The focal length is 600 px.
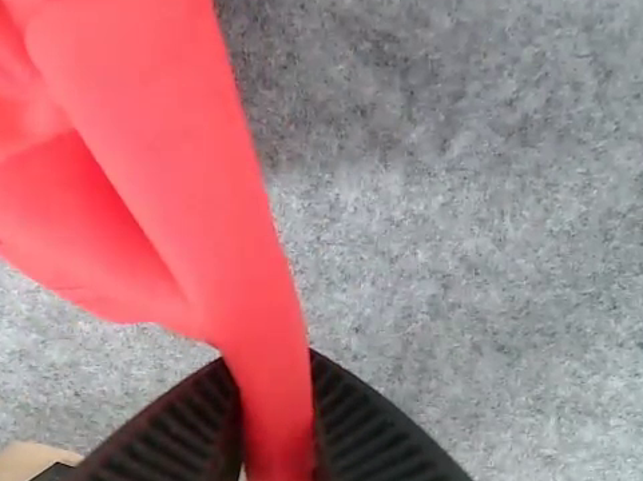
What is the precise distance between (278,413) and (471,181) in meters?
0.12

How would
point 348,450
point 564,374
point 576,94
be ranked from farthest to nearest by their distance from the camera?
1. point 564,374
2. point 576,94
3. point 348,450

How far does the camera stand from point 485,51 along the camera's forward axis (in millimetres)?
192

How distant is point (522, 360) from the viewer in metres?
0.23

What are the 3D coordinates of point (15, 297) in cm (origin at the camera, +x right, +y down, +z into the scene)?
(-11.7, 2.2, 23.0)

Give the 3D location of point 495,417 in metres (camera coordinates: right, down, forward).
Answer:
(0.071, 0.072, 0.244)

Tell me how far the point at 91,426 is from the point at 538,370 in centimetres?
18.6

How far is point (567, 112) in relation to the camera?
0.20 m

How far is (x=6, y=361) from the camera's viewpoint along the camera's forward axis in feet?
0.79

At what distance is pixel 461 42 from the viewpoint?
19.1cm

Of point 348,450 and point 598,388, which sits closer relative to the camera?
point 348,450

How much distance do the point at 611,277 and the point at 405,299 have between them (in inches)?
2.97

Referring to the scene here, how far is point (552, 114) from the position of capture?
0.20 meters

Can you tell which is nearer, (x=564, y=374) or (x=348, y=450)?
(x=348, y=450)

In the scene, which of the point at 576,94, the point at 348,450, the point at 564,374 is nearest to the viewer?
the point at 348,450

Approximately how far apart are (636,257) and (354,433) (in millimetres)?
160

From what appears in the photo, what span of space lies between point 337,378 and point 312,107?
0.357 ft

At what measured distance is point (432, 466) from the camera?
0.306 ft

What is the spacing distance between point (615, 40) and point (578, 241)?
0.07 metres

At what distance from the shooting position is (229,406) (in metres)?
0.11

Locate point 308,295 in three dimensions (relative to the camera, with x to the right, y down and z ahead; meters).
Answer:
(-0.005, 0.021, 0.227)

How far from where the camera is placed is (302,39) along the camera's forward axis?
7.59 inches
